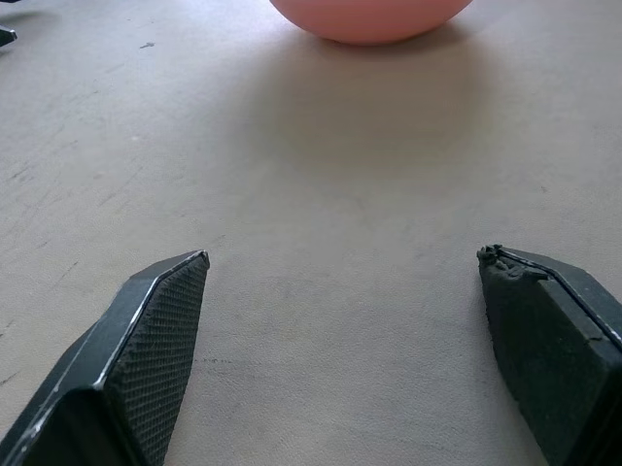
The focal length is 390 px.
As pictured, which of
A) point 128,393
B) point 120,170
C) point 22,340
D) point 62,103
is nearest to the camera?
point 128,393

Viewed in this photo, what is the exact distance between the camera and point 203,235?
0.398 feet

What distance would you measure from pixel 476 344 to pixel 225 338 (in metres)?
0.061

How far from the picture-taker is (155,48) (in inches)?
8.30

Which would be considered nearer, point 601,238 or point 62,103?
point 601,238

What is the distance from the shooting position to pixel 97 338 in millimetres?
63

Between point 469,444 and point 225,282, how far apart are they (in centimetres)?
7.0

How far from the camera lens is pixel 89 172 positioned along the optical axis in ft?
0.495

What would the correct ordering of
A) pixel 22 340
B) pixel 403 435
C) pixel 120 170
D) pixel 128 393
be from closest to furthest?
pixel 128 393, pixel 403 435, pixel 22 340, pixel 120 170

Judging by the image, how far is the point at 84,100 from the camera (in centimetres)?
18.7

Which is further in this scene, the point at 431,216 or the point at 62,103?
the point at 62,103

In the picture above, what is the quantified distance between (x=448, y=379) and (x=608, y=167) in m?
0.082

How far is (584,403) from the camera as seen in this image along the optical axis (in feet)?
0.198

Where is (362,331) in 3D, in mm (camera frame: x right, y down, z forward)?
(14, 23, 96)

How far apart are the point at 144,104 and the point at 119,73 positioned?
41 mm

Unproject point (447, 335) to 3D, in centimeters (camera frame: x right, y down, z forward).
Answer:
(3.4, 2.3, 9.3)

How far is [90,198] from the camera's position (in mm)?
141

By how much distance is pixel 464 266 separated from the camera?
0.102 metres

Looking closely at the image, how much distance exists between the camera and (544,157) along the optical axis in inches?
4.68

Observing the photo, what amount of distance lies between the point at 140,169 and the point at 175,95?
49 millimetres

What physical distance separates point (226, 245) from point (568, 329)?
0.284 ft

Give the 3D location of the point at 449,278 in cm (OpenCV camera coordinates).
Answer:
(3.7, 1.0, 10.1)

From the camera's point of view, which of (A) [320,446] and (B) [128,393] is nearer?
(B) [128,393]
